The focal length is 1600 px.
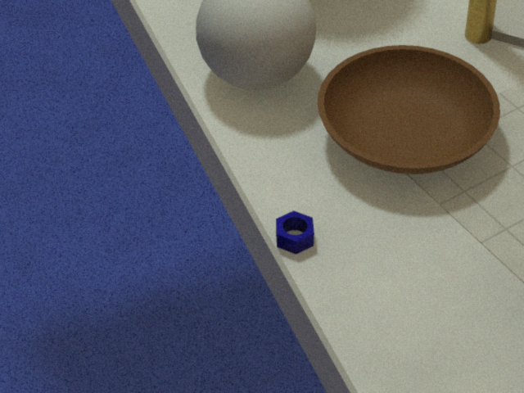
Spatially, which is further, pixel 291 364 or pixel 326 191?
pixel 291 364

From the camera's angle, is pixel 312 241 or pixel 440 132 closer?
pixel 312 241

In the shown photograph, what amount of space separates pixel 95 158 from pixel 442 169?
98.0cm

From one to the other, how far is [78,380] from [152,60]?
2.285 ft

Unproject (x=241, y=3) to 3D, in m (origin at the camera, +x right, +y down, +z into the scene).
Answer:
(-0.009, -0.088, 0.729)

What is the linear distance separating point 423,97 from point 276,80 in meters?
0.071

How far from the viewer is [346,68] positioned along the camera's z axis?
2.466ft

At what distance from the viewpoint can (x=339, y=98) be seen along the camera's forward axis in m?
0.747

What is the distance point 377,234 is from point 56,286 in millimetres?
869

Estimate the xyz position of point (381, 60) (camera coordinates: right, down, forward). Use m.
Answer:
(0.057, -0.065, 0.760)

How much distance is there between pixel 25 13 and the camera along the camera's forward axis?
1819mm

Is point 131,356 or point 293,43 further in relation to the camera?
point 131,356

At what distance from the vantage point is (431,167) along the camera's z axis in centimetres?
70.4

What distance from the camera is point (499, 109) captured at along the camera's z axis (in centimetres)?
73.0

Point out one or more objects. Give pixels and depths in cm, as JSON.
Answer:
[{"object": "bowl", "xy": [408, 109], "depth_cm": 75.3}]

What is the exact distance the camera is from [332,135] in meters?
0.717

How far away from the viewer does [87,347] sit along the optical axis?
148.0cm

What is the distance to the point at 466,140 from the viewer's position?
73.5 centimetres
